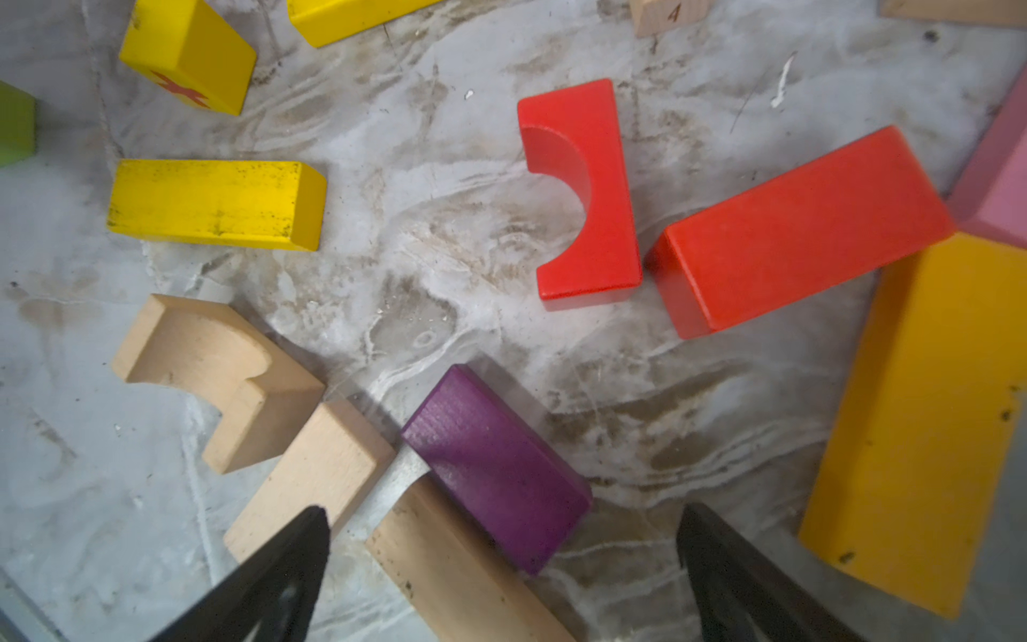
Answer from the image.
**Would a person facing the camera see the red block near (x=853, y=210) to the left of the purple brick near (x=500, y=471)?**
yes

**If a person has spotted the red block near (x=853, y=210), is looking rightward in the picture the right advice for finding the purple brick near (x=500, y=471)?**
no

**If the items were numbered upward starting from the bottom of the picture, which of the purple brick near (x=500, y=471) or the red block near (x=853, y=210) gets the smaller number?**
the purple brick

